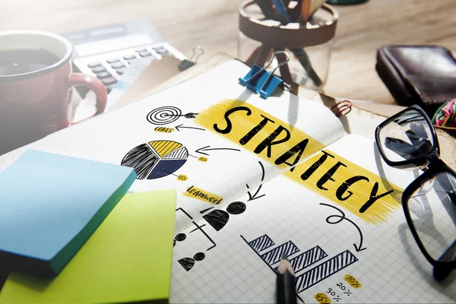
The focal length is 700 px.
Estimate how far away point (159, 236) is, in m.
0.490
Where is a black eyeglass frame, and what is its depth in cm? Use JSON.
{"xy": [421, 179], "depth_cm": 53.4}
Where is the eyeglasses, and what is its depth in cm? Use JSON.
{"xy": [427, 188], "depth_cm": 53.6}
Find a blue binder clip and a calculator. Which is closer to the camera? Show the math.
Blue binder clip: pixel (264, 77), depth ≈ 62.9 cm
Calculator: pixel (115, 49), depth ≈ 75.9 cm
Comparison: 62.9 < 75.9
Answer: blue binder clip
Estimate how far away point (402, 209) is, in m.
0.525
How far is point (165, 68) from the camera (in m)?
0.704
